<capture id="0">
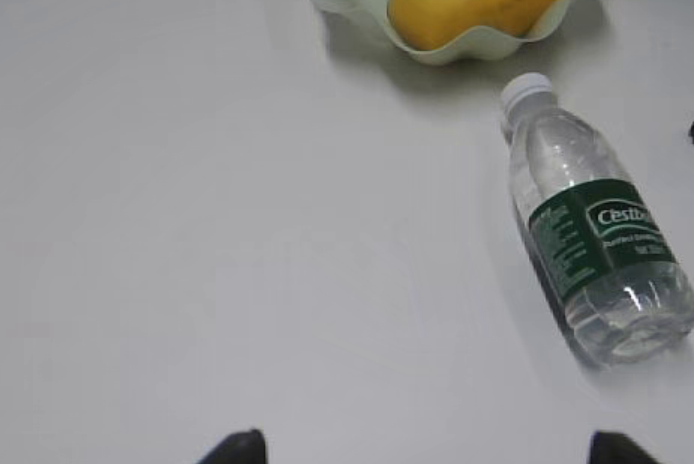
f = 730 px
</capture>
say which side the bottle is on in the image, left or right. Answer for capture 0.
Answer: right
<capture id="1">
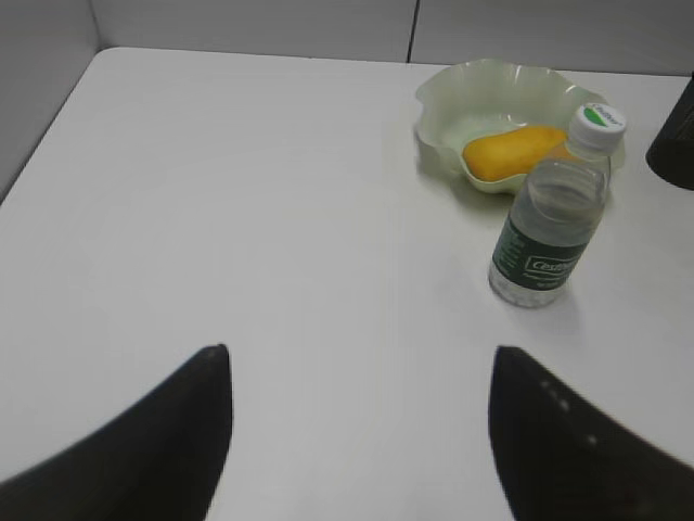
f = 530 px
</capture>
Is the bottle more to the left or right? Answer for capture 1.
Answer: right
